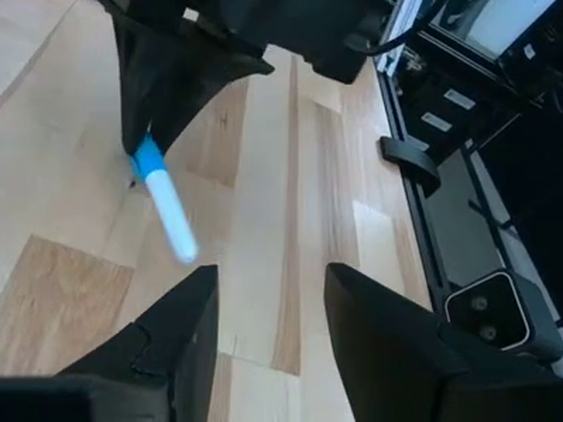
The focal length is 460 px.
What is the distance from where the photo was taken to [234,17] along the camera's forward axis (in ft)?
0.512

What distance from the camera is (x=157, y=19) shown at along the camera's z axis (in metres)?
0.181

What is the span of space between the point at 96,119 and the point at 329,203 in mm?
154

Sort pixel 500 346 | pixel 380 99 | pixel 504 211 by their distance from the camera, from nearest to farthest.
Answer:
pixel 500 346, pixel 380 99, pixel 504 211

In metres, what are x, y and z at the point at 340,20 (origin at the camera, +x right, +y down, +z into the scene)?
(0.020, -0.067, 0.163)

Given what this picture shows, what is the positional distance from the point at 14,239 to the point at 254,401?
121mm

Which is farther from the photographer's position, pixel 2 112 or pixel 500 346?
pixel 500 346

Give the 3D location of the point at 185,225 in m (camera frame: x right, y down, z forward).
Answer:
(-0.046, 0.007, 0.215)

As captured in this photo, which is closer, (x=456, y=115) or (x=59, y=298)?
(x=59, y=298)

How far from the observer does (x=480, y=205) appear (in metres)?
2.398

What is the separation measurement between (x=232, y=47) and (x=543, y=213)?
7.808ft

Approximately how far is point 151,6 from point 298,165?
15.9 cm

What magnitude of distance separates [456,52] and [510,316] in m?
0.457

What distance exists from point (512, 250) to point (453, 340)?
2448 mm

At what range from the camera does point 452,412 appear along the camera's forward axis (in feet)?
0.198

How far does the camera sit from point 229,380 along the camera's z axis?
0.193 meters

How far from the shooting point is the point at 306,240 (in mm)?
273

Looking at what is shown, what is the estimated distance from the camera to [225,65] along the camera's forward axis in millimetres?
216

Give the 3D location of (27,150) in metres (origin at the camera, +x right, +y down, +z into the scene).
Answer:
(-0.121, -0.029, 0.206)

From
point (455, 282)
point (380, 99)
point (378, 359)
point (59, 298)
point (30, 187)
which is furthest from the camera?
point (380, 99)

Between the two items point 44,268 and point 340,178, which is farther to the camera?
point 340,178

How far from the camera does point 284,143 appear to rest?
32.2 centimetres

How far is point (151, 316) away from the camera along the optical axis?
0.245ft
